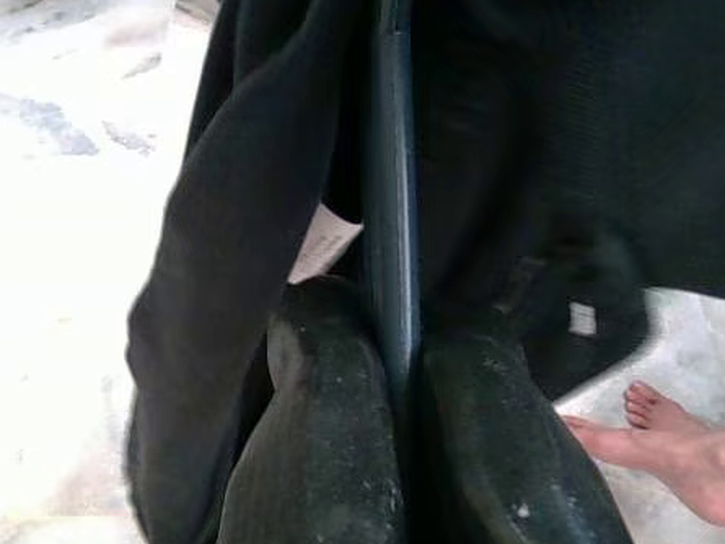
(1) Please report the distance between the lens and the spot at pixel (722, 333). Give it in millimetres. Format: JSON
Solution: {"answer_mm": 1151}
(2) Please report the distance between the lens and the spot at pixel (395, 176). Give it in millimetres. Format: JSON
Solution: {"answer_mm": 87}
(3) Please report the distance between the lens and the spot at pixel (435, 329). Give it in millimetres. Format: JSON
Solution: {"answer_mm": 78}
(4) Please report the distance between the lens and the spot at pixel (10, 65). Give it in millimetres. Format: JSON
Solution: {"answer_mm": 972}
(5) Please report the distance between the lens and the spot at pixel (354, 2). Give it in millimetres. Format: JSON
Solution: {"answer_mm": 101}
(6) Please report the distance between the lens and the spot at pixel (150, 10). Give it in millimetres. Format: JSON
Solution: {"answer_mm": 1096}
